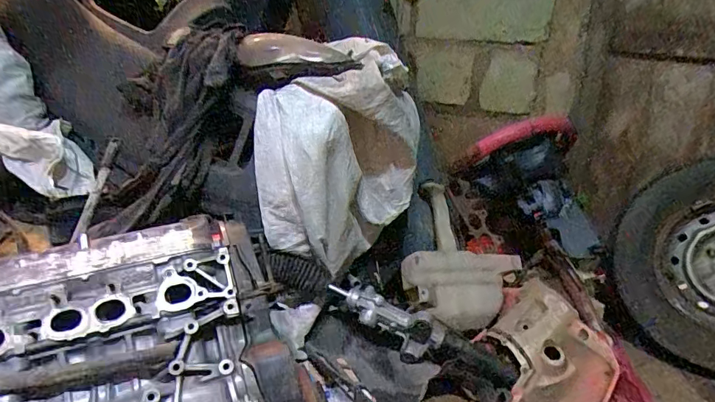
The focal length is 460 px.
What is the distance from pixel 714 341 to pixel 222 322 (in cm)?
121.8

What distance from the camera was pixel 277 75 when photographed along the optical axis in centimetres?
93.9

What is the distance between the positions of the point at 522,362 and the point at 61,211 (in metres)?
1.099

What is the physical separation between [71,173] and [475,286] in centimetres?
103.6

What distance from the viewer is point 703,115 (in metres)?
1.244

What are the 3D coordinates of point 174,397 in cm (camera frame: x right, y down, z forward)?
(-27.1, 29.0, 67.6)

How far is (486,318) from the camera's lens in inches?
42.72

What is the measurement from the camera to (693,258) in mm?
1213

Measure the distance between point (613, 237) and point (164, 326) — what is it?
1.167 meters

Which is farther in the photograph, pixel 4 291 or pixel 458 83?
pixel 458 83

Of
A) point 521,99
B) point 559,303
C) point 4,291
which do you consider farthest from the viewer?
point 521,99

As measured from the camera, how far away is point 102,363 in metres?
0.680

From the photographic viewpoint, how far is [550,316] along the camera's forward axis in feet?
3.309

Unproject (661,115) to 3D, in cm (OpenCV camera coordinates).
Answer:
(85.0, -24.0, 128.0)

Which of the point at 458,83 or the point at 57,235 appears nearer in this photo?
the point at 57,235

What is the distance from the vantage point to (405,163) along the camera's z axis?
1021 millimetres

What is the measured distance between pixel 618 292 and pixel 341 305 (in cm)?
79.6

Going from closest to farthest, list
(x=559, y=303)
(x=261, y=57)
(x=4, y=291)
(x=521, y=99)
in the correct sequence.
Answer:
1. (x=4, y=291)
2. (x=261, y=57)
3. (x=559, y=303)
4. (x=521, y=99)

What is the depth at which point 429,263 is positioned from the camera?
1103 millimetres

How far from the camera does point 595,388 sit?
94.1cm

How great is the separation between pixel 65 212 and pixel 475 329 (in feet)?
3.265

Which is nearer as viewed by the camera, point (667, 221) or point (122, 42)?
point (122, 42)

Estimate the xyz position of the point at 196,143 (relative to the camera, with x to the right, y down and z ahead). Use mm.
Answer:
(-387, -137, 1099)
